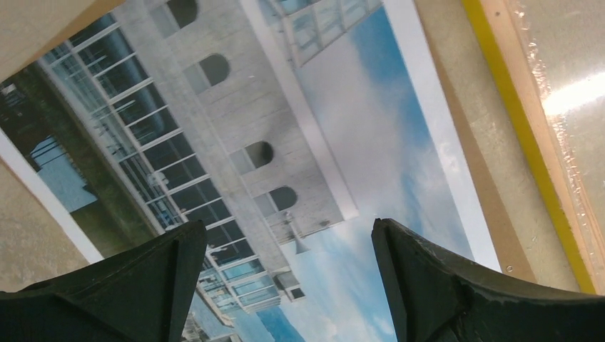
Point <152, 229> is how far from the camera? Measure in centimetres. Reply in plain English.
The camera's distance to point <152, 229> comes out to 23.7 cm.

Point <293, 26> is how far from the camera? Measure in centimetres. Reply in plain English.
The camera's distance to point <293, 26> comes out to 17.6 cm.

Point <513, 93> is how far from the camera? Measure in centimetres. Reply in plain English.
The camera's distance to point <513, 93> comes out to 17.4 cm.

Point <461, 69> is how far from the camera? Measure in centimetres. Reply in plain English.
The camera's distance to point <461, 69> comes out to 17.6 cm.

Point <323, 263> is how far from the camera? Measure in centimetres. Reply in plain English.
The camera's distance to point <323, 263> comes out to 23.2 cm.

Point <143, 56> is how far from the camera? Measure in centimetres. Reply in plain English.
The camera's distance to point <143, 56> comes out to 19.0 cm.

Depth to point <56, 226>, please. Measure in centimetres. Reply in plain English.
The z-distance from the camera to point <56, 226> is 24.9 cm.

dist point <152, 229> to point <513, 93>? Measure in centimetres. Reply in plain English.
The distance of point <152, 229> from point <513, 93> is about 26.2 cm.

